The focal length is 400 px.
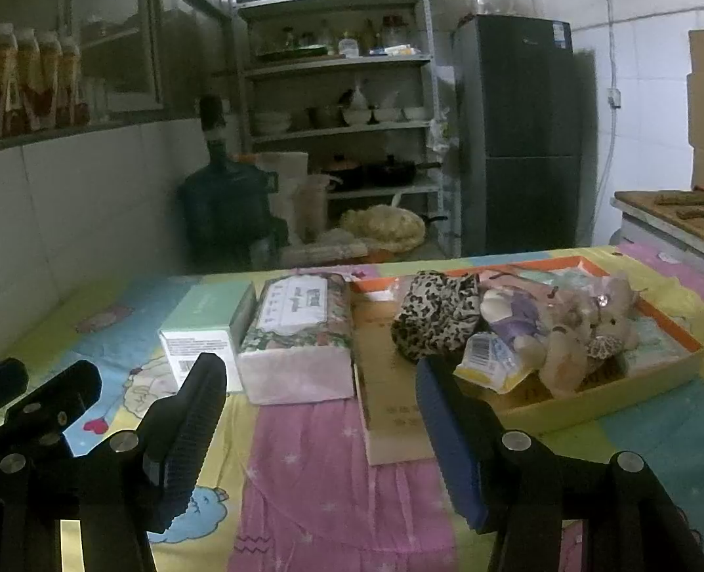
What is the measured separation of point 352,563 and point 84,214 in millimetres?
706

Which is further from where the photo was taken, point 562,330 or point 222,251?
point 222,251

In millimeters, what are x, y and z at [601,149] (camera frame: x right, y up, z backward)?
(1381, 707, -1813)

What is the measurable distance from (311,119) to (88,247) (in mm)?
1643

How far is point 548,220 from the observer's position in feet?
6.592

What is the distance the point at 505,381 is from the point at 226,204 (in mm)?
945

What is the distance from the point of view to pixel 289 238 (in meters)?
1.457

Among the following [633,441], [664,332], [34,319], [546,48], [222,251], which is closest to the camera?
[633,441]

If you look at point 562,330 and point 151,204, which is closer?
point 562,330

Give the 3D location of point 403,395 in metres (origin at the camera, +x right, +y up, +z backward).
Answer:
(0.041, -0.086, -0.308)

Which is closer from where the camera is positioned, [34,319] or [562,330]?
[562,330]

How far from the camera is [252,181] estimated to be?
1065mm

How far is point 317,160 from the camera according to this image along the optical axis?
2181mm

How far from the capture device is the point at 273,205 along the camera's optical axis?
1.427 meters

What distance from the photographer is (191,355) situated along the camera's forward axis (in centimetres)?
30.9

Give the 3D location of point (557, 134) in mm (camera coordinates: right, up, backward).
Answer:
(1077, 759, -1794)

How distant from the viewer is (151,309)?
19.02 inches

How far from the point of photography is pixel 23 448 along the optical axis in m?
0.075

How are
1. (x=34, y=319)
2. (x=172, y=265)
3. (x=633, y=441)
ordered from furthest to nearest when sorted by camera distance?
(x=172, y=265) > (x=34, y=319) > (x=633, y=441)

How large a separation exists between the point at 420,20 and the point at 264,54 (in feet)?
2.813

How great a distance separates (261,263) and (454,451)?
107.2 centimetres

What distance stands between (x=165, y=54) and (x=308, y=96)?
41.67 inches

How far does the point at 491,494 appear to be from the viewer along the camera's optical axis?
0.071 meters
